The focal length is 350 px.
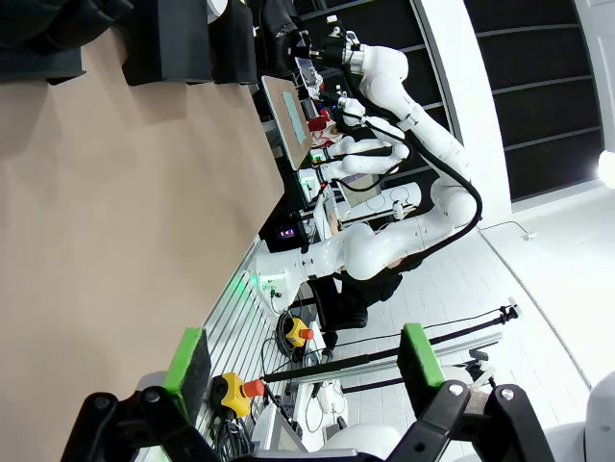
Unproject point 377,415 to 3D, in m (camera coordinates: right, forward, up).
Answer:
(0.455, 2.023, -1.157)

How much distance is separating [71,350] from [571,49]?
15.866 ft

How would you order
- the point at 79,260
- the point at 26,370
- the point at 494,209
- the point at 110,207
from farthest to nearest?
the point at 494,209 → the point at 110,207 → the point at 79,260 → the point at 26,370

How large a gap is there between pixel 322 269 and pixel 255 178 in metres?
0.343

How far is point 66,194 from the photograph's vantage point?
0.308 meters

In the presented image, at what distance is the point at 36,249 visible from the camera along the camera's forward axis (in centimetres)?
25.4

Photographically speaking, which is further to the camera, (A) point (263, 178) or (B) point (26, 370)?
(A) point (263, 178)

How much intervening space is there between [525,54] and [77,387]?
449.9 cm

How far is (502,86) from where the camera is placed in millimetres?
3280

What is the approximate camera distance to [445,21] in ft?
10.377

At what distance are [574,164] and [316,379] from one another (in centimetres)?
422.9

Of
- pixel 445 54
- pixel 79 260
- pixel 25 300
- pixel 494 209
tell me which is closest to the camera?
pixel 25 300

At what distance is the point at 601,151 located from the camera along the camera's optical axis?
10.435ft

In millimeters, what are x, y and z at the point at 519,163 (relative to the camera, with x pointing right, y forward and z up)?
(2529, 3553, 868)

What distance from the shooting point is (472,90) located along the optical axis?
132.62 inches

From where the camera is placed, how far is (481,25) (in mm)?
3069

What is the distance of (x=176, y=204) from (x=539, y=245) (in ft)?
11.272

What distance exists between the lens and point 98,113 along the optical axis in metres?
0.378

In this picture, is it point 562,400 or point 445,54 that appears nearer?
point 562,400

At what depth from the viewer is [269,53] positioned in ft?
2.651

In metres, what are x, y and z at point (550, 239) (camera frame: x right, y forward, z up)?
(2.424, 2.884, -0.029)

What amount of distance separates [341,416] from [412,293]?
83.47 inches

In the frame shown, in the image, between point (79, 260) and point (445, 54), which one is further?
point (445, 54)
